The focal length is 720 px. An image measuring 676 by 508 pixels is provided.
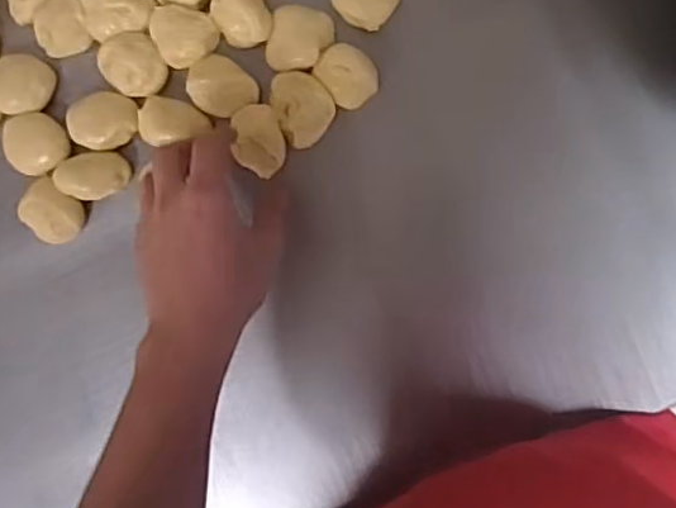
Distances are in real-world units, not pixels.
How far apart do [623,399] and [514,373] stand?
0.081m

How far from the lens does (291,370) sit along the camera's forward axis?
1.952 ft

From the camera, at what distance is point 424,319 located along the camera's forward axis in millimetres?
588

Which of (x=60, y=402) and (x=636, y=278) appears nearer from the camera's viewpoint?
(x=636, y=278)

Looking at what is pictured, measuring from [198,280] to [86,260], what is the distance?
214 mm

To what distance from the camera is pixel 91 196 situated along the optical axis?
1.955 ft

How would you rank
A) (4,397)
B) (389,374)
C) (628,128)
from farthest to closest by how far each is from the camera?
(4,397) → (389,374) → (628,128)

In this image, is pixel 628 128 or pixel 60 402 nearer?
pixel 628 128

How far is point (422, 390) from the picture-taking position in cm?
59.1

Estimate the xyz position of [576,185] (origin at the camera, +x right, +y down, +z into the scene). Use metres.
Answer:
(0.182, -0.053, 0.546)

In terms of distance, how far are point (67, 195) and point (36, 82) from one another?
0.099m

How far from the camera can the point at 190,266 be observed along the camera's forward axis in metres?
0.454

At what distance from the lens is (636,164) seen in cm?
53.5

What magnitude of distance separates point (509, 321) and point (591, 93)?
0.187 m

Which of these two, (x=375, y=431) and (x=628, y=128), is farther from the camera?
(x=375, y=431)

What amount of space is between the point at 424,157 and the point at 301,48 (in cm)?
12.9

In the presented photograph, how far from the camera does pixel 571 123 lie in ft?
1.779

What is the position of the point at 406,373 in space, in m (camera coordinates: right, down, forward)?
(0.056, 0.094, 0.594)

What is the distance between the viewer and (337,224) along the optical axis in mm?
583

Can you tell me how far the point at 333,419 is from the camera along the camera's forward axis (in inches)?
23.59

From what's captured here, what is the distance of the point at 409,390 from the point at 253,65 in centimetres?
28.8

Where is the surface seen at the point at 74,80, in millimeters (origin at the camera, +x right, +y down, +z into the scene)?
(-225, -148, 609)

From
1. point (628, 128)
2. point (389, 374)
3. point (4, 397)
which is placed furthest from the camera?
point (4, 397)
